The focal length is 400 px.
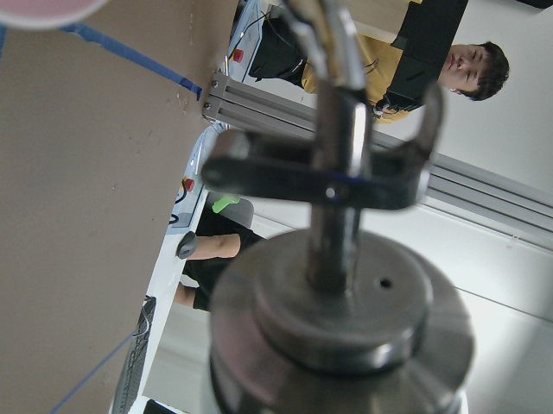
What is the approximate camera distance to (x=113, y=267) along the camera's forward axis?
0.47 metres

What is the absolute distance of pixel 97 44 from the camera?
292 mm

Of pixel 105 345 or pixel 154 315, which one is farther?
pixel 154 315

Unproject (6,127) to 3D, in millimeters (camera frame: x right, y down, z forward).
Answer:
(-160, -46, 235)

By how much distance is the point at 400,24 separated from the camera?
1.15 m

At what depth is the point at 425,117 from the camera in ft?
0.62

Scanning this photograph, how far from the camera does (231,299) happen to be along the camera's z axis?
14.6 centimetres

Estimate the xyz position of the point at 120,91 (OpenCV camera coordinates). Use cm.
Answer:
(-13.7, -9.9, 34.7)

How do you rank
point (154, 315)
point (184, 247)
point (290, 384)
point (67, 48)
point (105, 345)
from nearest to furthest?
1. point (290, 384)
2. point (67, 48)
3. point (105, 345)
4. point (154, 315)
5. point (184, 247)

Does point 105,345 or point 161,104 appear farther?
point 105,345

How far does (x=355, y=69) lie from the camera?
0.387ft

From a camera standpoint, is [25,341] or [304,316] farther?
[25,341]

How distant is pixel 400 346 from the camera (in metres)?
0.12

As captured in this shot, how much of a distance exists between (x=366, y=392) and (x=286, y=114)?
1.582 feet

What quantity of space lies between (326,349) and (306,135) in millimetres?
468

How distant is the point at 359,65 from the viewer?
12.0 cm

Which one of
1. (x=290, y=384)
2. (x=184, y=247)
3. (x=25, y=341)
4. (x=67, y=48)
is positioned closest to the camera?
(x=290, y=384)

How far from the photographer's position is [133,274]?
0.56m

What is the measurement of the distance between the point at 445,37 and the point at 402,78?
15.9 cm

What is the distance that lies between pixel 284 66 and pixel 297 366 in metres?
1.49

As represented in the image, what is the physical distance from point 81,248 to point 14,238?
0.340 ft

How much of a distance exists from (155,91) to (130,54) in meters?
0.07

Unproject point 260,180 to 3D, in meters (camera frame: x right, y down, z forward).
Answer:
(-0.006, -0.008, 0.131)
